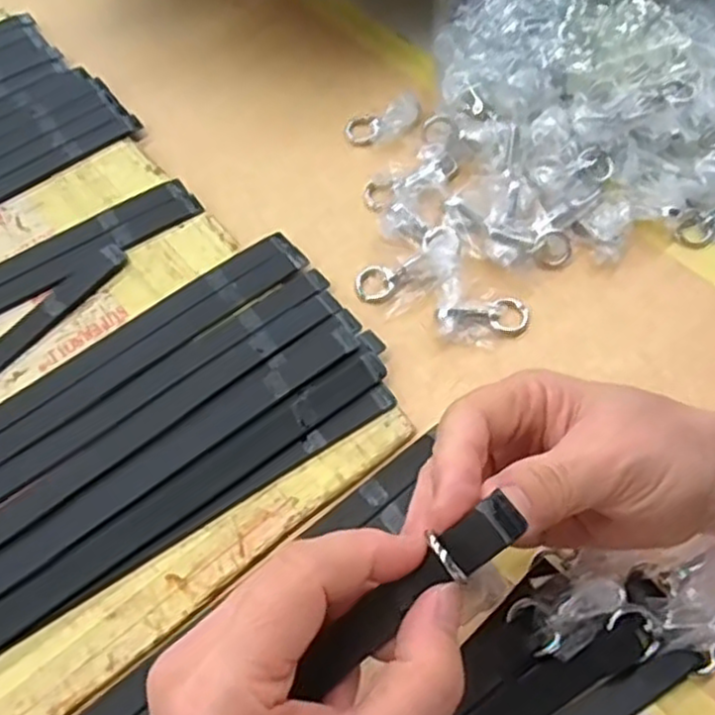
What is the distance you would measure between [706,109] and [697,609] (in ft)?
0.943

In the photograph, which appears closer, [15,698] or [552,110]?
[15,698]

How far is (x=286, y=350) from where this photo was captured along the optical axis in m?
0.372

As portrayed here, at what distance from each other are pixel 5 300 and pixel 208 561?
0.194m

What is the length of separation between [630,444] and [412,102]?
0.951 ft

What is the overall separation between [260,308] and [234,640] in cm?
22.2

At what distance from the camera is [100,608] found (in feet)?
1.063

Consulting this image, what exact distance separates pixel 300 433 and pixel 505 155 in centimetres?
21.2

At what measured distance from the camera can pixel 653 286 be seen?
1.332ft

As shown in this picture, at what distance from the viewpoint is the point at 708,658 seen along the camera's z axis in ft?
0.980

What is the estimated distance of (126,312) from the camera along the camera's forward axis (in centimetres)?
40.1

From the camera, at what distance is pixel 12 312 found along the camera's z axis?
15.84 inches

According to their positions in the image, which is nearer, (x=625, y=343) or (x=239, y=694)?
(x=239, y=694)

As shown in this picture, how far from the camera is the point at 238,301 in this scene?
398 millimetres

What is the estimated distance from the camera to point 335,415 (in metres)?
0.361

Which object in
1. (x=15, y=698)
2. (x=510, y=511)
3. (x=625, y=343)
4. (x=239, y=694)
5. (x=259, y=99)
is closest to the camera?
(x=239, y=694)

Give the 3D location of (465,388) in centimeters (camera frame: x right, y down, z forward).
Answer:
(5.6, 1.6, 37.9)

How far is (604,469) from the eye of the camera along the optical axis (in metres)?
0.248

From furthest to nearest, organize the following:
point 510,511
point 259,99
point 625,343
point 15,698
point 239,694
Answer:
point 259,99
point 625,343
point 15,698
point 510,511
point 239,694

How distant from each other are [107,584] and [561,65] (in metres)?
0.376

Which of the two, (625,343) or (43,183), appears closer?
(625,343)

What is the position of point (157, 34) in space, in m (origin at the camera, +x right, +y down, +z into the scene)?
(-0.144, -0.233, 0.528)

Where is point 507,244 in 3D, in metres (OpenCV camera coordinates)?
(0.082, -0.062, 0.402)
